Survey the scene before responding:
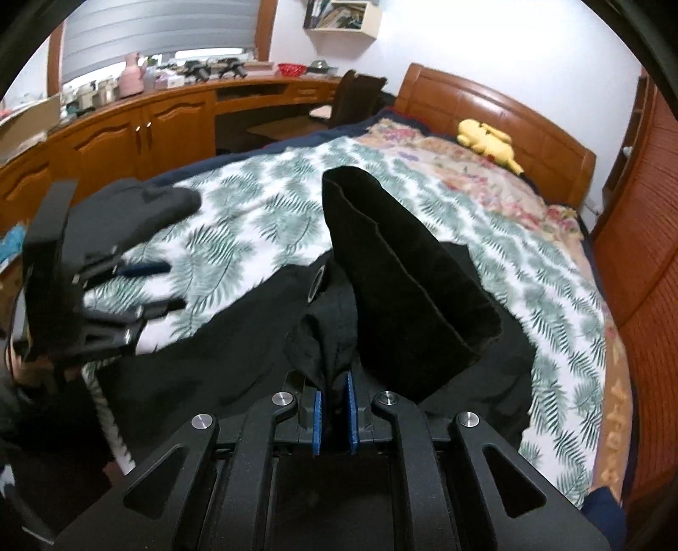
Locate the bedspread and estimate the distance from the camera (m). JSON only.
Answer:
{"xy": [263, 211], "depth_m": 0.536}

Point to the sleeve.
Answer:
[403,276]

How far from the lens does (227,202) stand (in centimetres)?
54.9

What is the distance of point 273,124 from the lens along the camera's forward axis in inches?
52.81

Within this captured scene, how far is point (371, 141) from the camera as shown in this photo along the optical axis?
109.0cm

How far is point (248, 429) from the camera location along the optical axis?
0.064m

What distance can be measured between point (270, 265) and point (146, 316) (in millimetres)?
273

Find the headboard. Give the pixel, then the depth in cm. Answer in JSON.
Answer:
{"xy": [500, 114], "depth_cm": 113.0}

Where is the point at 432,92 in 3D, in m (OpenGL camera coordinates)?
(0.669, 1.268, -1.307)

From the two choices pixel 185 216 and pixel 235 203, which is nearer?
pixel 185 216

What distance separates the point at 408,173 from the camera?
855 millimetres

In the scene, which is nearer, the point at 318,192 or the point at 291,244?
the point at 291,244

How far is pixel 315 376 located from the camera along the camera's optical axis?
90 mm

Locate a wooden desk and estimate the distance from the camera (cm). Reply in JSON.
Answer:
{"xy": [169, 110], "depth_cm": 77.9}

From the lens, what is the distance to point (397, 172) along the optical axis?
83.9 cm

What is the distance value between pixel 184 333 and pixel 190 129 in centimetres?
109.3

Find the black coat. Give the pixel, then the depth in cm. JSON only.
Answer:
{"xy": [237, 352], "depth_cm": 30.0}

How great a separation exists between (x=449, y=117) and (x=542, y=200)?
78.3 centimetres

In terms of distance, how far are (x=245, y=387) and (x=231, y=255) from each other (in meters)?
0.244

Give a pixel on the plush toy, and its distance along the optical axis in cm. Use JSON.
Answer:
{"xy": [487, 140], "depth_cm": 113.8}

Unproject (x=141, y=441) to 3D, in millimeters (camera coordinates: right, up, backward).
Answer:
(-198, -167, -178)

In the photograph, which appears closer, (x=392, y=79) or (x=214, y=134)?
(x=214, y=134)

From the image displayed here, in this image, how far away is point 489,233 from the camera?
673 millimetres
